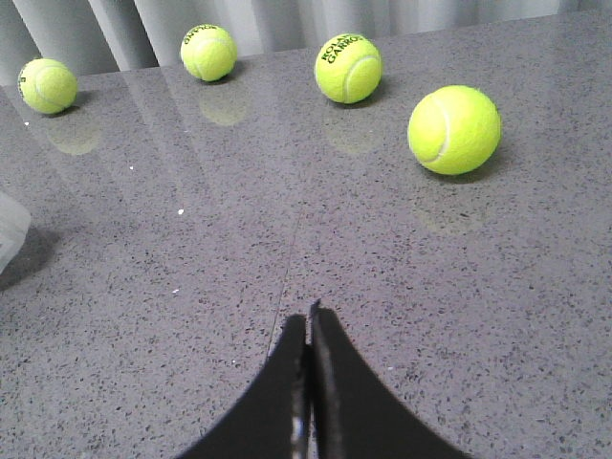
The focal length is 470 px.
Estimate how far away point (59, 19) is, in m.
0.685
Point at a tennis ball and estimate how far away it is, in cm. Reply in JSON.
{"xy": [349, 61], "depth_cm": 45.1}
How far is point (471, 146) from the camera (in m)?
0.338
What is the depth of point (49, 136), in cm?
56.9
